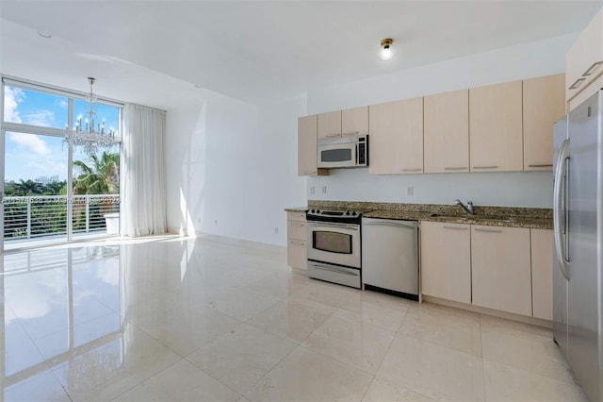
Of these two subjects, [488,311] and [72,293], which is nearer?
[488,311]

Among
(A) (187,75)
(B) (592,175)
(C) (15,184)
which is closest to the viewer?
(B) (592,175)

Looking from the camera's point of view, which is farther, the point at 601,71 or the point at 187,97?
the point at 187,97

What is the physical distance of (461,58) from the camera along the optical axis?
329cm

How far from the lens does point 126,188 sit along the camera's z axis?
6.47 meters

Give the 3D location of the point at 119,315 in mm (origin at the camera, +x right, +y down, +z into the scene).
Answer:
(-1780, 1117, 2639)

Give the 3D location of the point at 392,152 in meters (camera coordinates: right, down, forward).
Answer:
(1.15, -0.61, 3.40)

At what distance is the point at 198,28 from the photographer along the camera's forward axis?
8.87 ft

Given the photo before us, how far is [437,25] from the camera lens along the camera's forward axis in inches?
105

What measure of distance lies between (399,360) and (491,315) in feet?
4.39

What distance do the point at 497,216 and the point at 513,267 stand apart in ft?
2.37

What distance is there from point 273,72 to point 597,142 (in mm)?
3319

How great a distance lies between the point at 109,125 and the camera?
21.3 ft

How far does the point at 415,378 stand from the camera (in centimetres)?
176

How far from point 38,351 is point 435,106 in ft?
14.1

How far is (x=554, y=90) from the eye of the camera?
8.20ft

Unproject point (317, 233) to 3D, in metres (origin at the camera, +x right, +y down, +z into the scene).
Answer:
(0.21, 0.44, 3.69)

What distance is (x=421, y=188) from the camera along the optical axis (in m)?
3.50

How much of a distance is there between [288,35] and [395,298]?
3.08m

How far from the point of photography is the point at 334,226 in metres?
3.52

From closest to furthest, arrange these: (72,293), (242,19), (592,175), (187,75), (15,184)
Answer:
1. (592,175)
2. (242,19)
3. (72,293)
4. (187,75)
5. (15,184)

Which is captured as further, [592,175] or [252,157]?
[252,157]

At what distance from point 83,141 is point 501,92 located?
663 cm
